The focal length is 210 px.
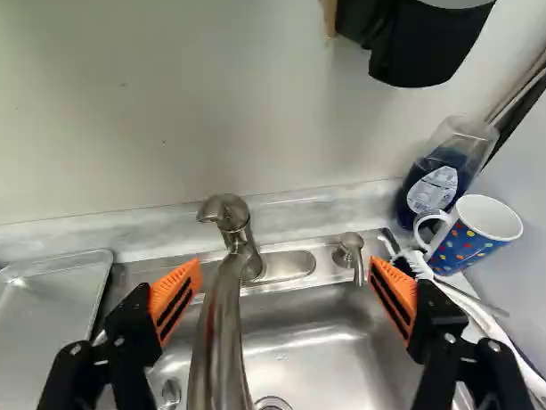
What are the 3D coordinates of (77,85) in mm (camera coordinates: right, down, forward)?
(-220, -134, 248)

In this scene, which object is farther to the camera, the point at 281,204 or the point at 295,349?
the point at 295,349

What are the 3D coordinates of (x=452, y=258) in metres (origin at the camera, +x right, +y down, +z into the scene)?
(0.300, 0.090, 0.336)

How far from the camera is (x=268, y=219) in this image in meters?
0.43

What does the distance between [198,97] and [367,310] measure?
47.7cm

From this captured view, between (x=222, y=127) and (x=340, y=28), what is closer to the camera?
(x=340, y=28)

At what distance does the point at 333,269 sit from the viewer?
403 millimetres

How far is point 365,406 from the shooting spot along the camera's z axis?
0.41 m

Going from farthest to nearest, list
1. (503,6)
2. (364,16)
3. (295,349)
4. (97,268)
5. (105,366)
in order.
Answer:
(295,349) → (97,268) → (503,6) → (364,16) → (105,366)

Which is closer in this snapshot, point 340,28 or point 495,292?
point 340,28

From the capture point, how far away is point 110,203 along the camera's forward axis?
38.2 centimetres

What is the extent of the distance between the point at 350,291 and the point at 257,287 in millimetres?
180

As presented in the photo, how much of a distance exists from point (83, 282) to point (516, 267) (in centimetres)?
73.7

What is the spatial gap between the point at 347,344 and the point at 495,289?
1.020 ft

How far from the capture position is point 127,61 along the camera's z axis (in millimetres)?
240

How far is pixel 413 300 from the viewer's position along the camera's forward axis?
0.12m

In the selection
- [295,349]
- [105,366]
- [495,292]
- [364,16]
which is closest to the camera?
[105,366]

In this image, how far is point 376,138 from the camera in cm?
35.3

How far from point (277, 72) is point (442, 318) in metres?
0.29

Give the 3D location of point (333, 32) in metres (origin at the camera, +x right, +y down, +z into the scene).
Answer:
(0.069, -0.195, 0.243)

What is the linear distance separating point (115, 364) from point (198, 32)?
28.6 centimetres

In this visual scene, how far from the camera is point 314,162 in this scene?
377 mm

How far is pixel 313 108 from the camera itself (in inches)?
11.99
